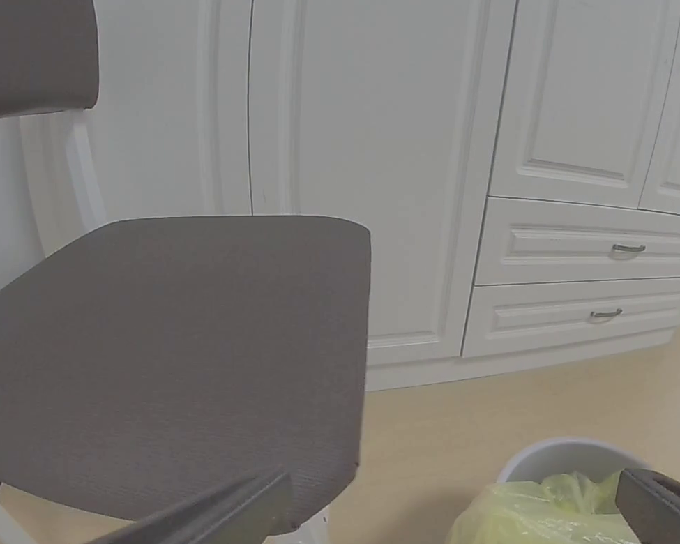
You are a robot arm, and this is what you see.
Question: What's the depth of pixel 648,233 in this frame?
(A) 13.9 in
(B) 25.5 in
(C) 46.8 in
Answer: (B)

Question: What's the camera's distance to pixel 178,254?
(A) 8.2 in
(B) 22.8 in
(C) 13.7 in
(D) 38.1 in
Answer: (C)

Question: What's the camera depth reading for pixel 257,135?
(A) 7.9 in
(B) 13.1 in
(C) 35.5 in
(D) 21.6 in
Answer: (D)

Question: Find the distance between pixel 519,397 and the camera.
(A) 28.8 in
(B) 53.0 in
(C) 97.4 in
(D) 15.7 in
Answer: (A)

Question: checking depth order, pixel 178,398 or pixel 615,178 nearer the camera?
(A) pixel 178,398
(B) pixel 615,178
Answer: (A)

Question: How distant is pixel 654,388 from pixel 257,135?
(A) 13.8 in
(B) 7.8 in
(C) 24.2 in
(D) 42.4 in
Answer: (D)

